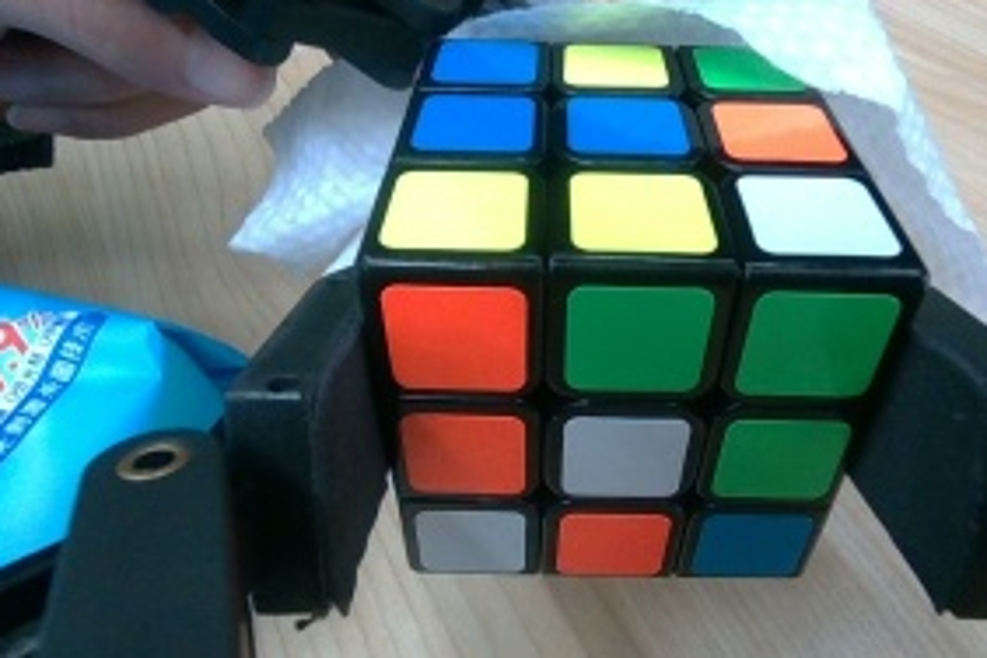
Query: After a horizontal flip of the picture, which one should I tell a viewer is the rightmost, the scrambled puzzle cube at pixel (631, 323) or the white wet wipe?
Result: The scrambled puzzle cube
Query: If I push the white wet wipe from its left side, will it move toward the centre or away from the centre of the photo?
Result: Away from the centre
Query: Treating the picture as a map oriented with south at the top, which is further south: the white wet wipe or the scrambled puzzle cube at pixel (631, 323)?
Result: The white wet wipe
